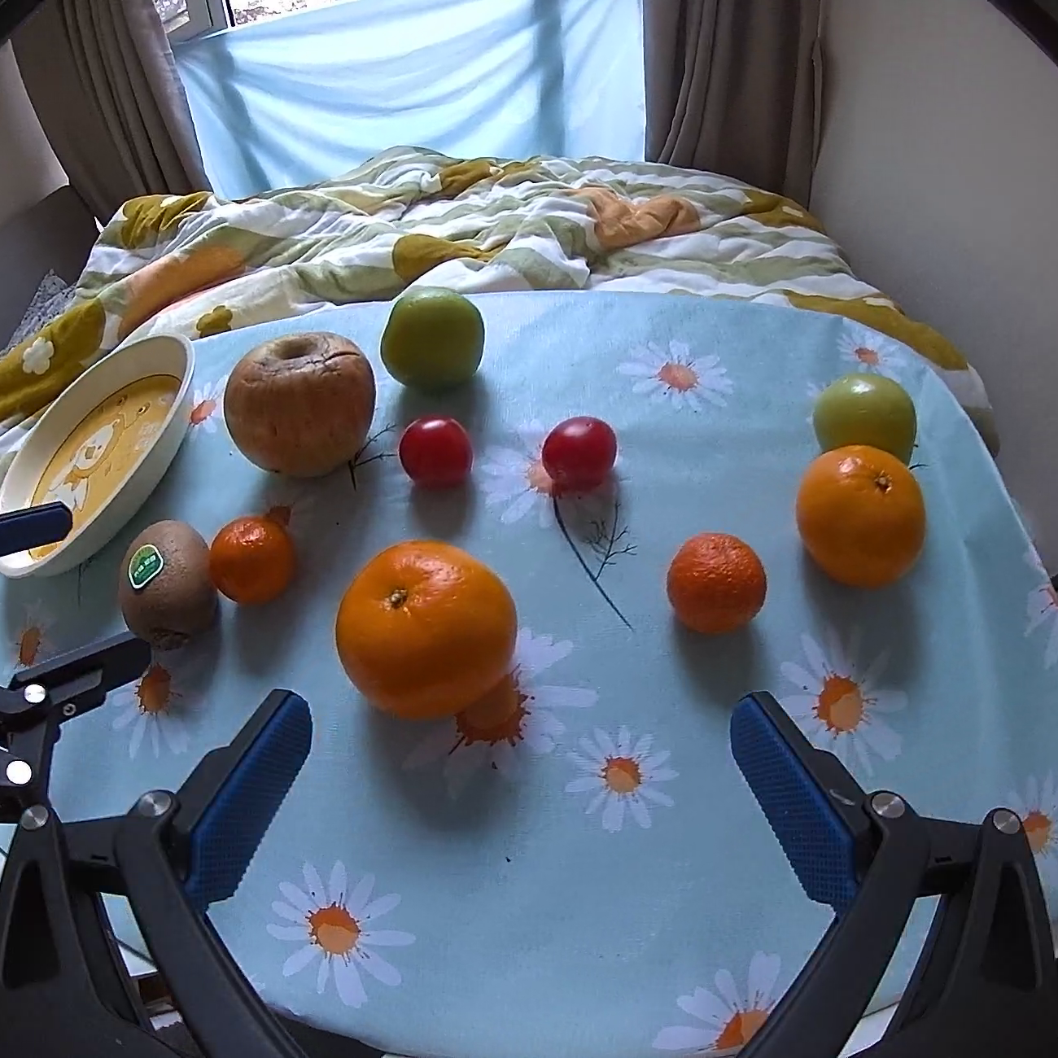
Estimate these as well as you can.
Operator: will need to grip the big orange at (427, 618), how wide is it
Robot: 5.4 cm.
Operator: How much distance separates the camera from the kiwi?
Robot: 16.6 cm.
Operator: Which is nearer in depth, the big orange at (427, 618) or the small green fruit at (862, 409)?
Robot: The big orange.
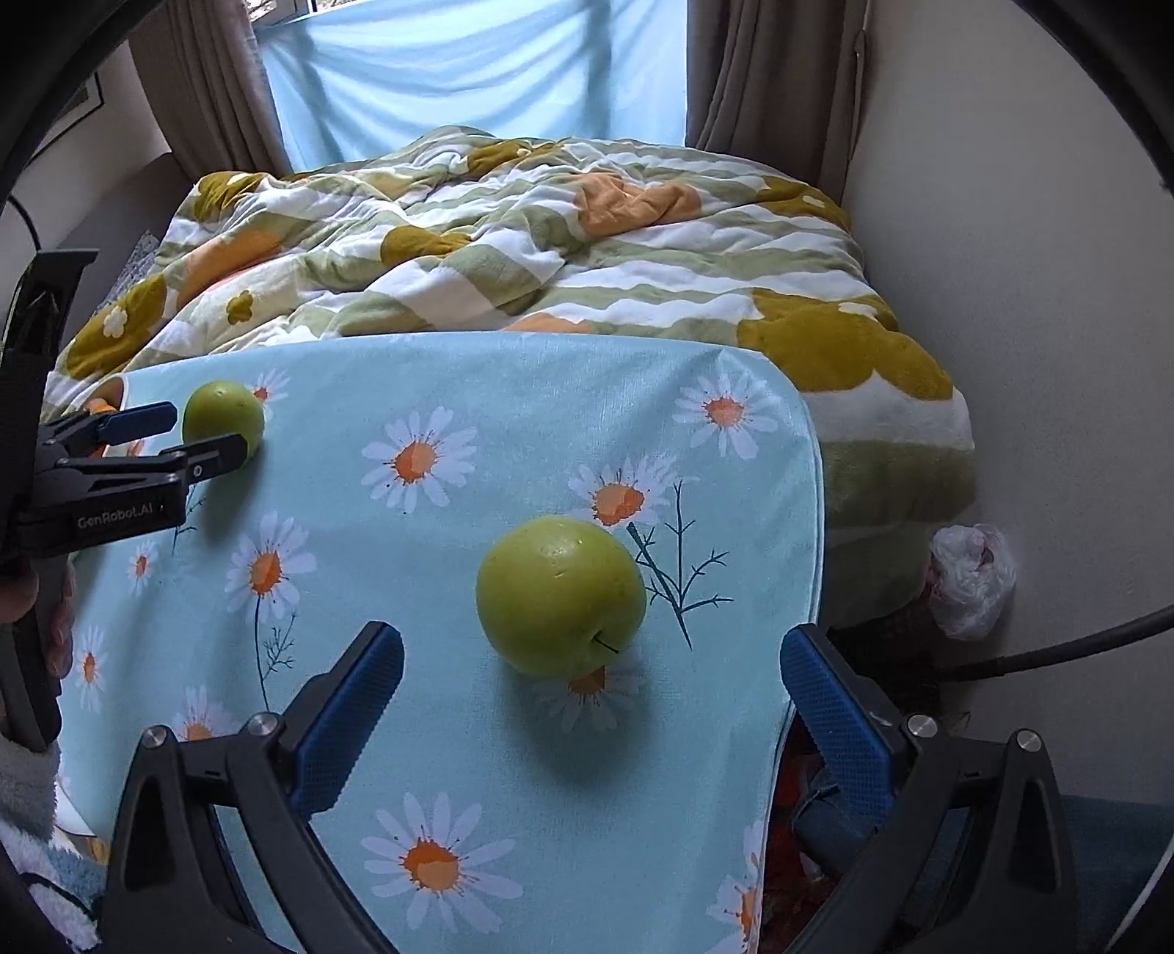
Operator: will need to grip the small green apple at (560, 588), how wide is it
Robot: 5.1 cm.
Operator: How much distance separates the camera from the small green apple at (560, 588)?
Robot: 12.8 cm.
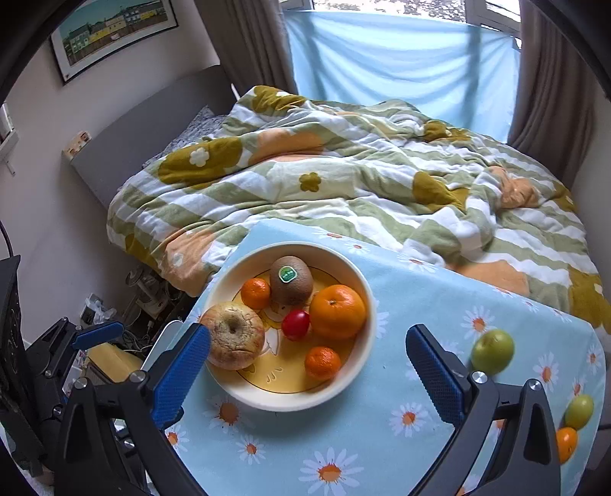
Operator: will need to grip the red tomato, how wide is it
Robot: 3.4 cm.
Operator: How much distance separates the camera from the flowered quilt at (389, 176)?
Robot: 61.1 cm.
